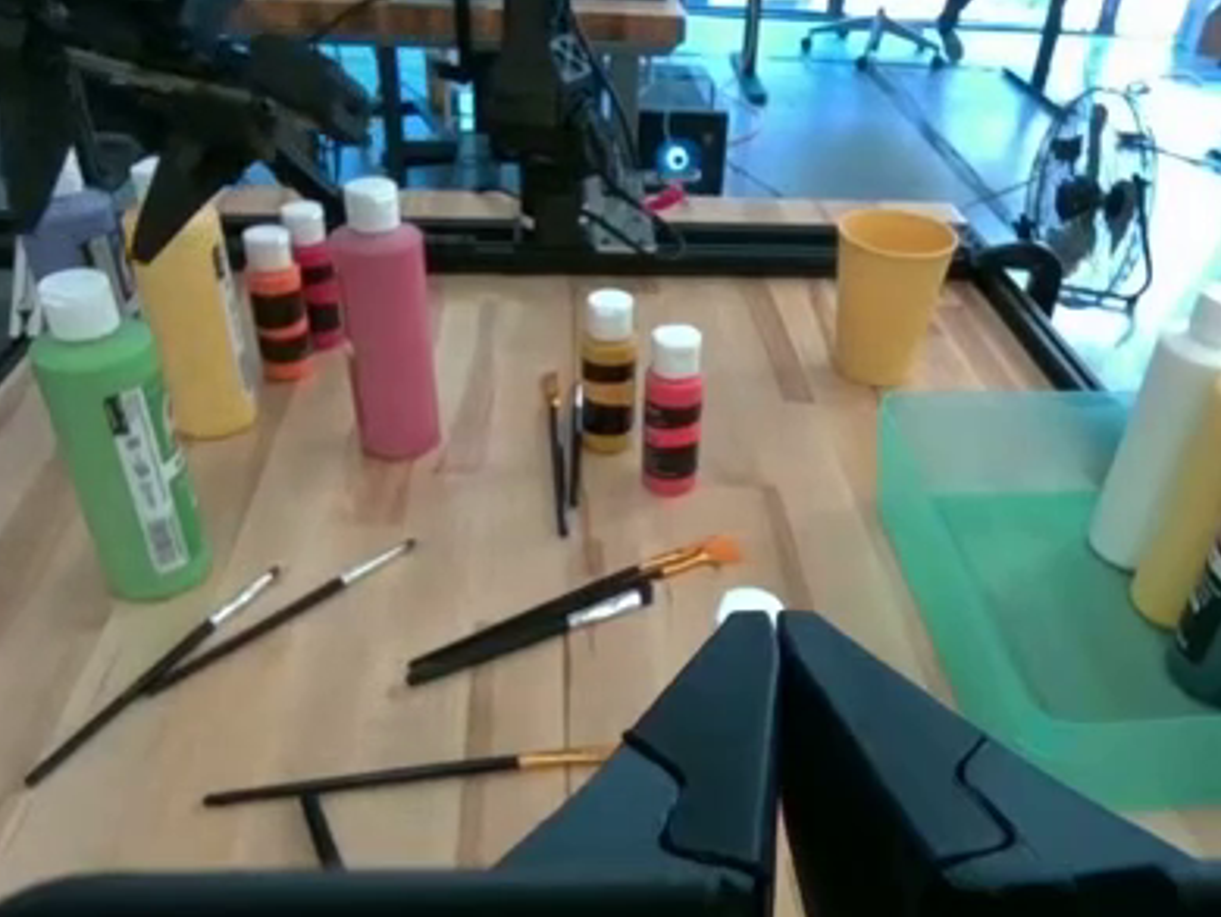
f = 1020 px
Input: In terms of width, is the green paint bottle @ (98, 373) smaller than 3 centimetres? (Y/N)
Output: N
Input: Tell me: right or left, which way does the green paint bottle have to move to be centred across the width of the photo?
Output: right
